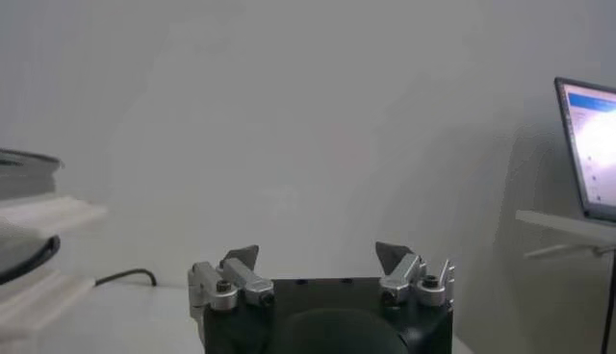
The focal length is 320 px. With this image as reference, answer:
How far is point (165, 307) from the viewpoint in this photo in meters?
0.481

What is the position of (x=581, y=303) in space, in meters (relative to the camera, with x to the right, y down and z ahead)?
(0.562, 0.250, 0.650)

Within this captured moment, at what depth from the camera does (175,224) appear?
544mm

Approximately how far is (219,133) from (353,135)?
0.763 feet

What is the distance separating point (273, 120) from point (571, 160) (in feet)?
1.596

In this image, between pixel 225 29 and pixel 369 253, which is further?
pixel 369 253

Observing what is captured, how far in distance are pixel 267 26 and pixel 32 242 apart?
1.461 ft

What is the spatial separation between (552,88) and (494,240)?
31.6 cm

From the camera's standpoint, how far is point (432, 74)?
22.62 inches

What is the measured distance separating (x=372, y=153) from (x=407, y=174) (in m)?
0.078

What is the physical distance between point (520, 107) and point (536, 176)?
0.140m

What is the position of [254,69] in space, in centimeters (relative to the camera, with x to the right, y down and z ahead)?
(-9.4, -19.1, 53.4)

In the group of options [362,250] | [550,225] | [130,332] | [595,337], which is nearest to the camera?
[130,332]

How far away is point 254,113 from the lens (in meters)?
0.542

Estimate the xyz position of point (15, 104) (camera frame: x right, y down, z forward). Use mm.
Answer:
(-473, -126, 505)

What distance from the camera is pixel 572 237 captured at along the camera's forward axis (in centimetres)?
44.5

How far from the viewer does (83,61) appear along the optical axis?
50.5cm

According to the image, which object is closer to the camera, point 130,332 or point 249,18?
point 130,332

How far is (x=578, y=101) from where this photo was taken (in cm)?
53.8

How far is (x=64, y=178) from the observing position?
51.8 centimetres

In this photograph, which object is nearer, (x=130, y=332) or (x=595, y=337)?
(x=130, y=332)

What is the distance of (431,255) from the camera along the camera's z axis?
0.607 m

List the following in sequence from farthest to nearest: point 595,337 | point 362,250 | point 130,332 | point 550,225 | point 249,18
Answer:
point 595,337, point 362,250, point 249,18, point 550,225, point 130,332
